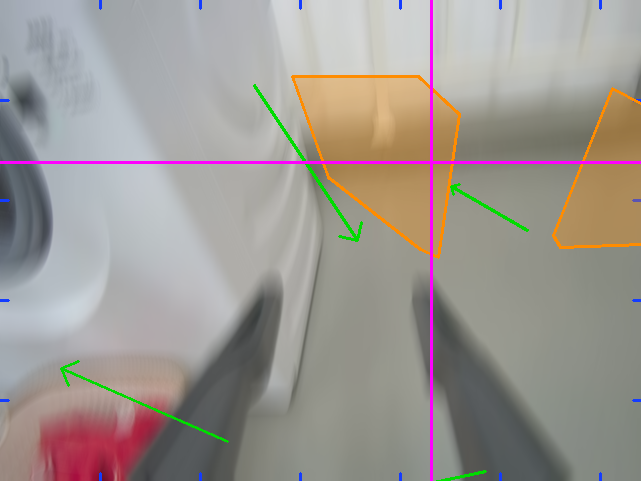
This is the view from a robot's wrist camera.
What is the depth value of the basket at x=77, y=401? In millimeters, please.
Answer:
Its depth is about 460 millimeters.
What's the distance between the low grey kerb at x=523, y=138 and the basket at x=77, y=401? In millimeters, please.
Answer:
About 1089 millimeters apart.
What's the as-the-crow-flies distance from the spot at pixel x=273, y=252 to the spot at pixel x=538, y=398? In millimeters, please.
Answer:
About 387 millimeters.
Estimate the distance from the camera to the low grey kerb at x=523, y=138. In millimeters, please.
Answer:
Estimated at 849 millimeters.
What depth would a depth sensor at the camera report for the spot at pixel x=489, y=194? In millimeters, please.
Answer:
763 millimeters from the camera.
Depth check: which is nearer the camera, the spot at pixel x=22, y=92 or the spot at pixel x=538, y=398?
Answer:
The spot at pixel x=22, y=92 is nearer.
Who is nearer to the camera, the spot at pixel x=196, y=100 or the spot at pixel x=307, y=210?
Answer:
The spot at pixel x=196, y=100 is closer to the camera.
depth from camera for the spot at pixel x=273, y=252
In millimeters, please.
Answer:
Its depth is about 436 millimeters.
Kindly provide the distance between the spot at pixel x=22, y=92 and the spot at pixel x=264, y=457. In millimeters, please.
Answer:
Estimated: 451 millimeters.
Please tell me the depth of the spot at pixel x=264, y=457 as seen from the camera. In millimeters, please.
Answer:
That's 422 millimeters.
